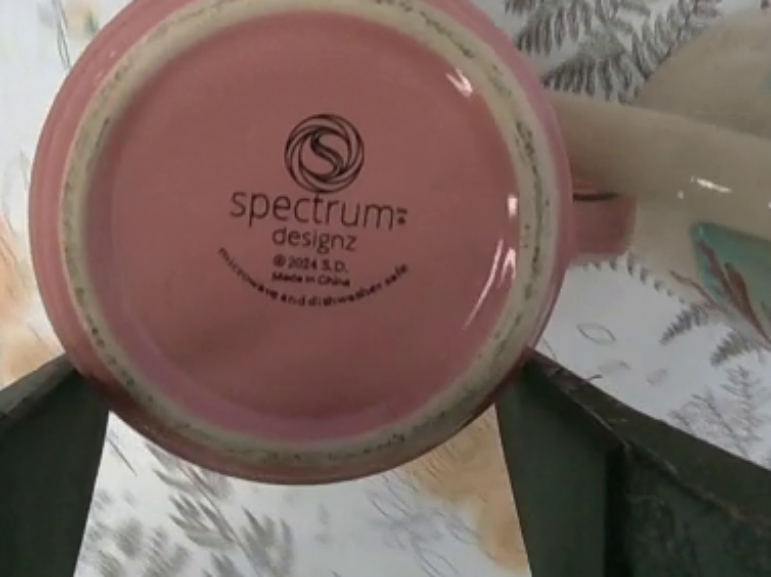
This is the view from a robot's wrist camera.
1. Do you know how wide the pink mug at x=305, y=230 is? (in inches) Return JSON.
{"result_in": 3.2}
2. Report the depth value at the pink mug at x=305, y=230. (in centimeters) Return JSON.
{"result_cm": 12.4}
